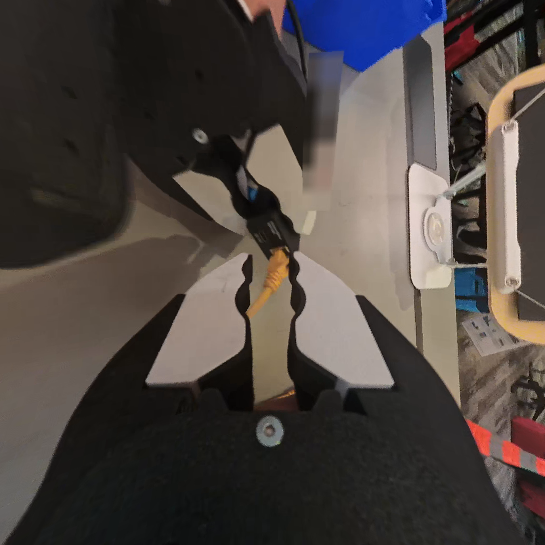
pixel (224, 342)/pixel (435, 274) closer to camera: Pixel (224, 342)
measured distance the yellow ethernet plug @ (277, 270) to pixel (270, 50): 0.103 meters
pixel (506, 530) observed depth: 0.040 meters
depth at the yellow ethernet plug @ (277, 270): 0.149 meters
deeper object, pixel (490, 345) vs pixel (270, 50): Pixel (490, 345)
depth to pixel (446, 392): 0.060 meters
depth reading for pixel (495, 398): 2.644 meters
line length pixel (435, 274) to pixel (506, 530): 0.499 meters
